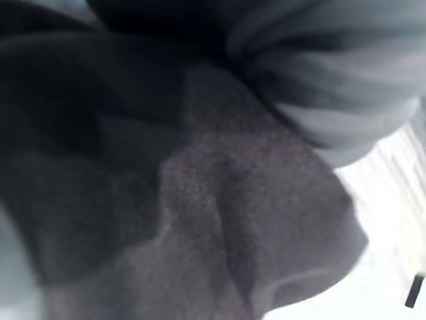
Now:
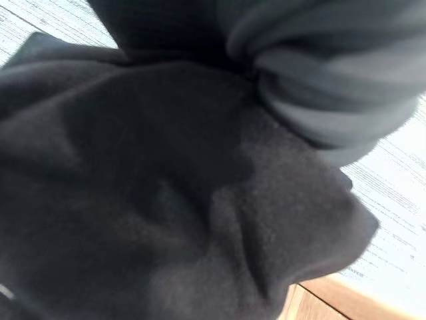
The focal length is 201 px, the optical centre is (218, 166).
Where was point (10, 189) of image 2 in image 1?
out of view
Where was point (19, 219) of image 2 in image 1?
out of view
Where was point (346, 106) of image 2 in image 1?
on the gripper
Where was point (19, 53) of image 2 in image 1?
out of view
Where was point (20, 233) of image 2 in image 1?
out of view
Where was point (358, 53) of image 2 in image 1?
on the gripper
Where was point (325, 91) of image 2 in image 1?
on the gripper
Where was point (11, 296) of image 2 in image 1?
out of view
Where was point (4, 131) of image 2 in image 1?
out of view
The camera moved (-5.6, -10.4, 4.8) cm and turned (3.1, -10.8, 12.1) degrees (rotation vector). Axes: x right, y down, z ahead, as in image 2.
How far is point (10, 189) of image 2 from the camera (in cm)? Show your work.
Match in image 1: out of view, so can't triangulate
Estimated depth ≈ 8.4 cm
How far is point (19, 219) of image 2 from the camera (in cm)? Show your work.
Match in image 1: out of view, so can't triangulate
Estimated depth ≈ 8.2 cm
